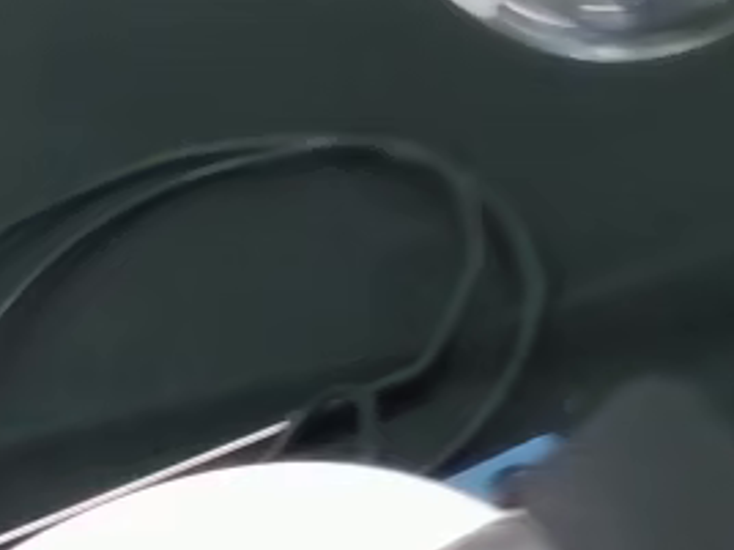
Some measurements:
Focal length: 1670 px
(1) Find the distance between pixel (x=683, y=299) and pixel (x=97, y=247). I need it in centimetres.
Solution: 17.3 centimetres
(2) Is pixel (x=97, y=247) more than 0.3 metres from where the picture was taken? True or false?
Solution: True
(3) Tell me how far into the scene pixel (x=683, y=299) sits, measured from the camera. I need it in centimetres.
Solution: 40.8 centimetres
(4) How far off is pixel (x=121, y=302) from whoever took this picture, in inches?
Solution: 18.3 inches
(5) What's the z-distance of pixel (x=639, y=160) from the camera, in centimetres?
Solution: 44.8 centimetres
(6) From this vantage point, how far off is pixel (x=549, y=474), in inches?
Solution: 9.0 inches
